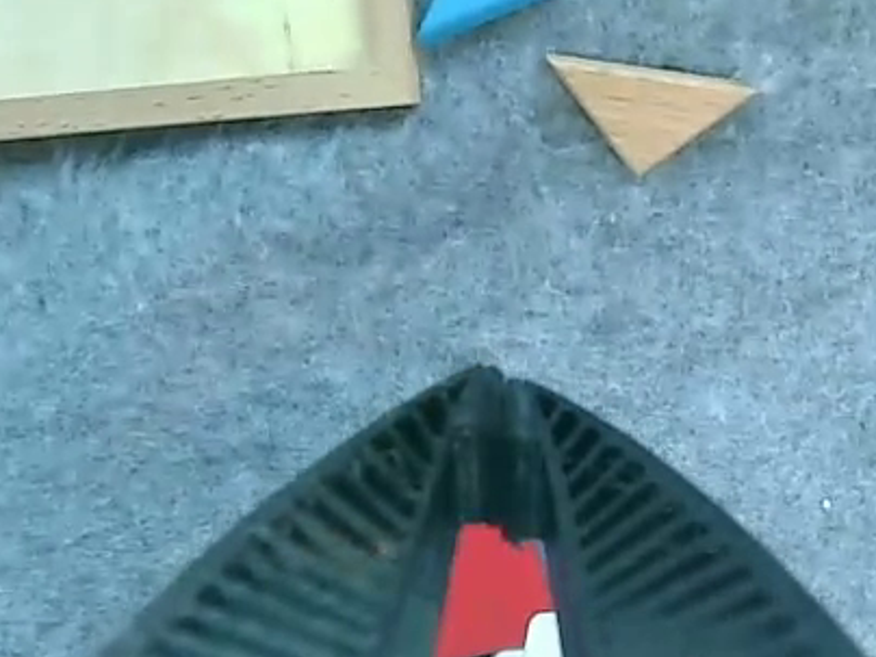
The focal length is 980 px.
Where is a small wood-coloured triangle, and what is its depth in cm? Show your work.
Pixel: (653, 107)
Opposite edges: (638, 174), (653, 67)
Apparent size = √((653 - 638)² + (174 - 67)²) = 108 px
True size ≈ 2.4 cm
Distance = focal length · true size / apparent size = 980 · 2.4 / 108 = 21.8 cm
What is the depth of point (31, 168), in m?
0.23
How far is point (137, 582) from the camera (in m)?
0.24
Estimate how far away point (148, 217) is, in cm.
23.3
